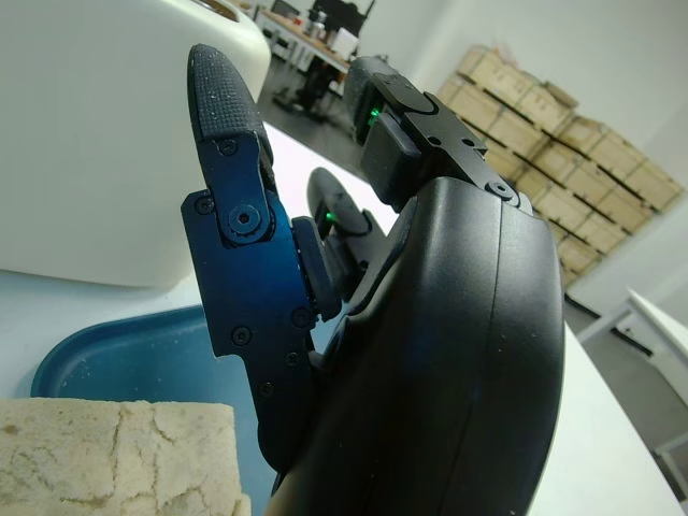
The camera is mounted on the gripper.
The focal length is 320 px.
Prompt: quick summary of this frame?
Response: A black robotic hand is over a white table with a blue tray, a pale cracked bread-like slab and a white rounded object, with stacked boxes in the room behind.

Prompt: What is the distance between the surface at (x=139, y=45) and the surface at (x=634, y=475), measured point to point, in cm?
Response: 60.2 centimeters

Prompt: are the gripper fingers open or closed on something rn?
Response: They're open, with nothing held between them.

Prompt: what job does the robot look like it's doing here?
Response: Probably a tabletop food handling task

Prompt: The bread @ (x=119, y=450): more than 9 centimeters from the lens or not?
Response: Yes

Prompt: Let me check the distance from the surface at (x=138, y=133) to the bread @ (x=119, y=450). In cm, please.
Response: 13.7 centimeters

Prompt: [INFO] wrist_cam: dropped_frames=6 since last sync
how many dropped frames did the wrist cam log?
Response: 6 frames

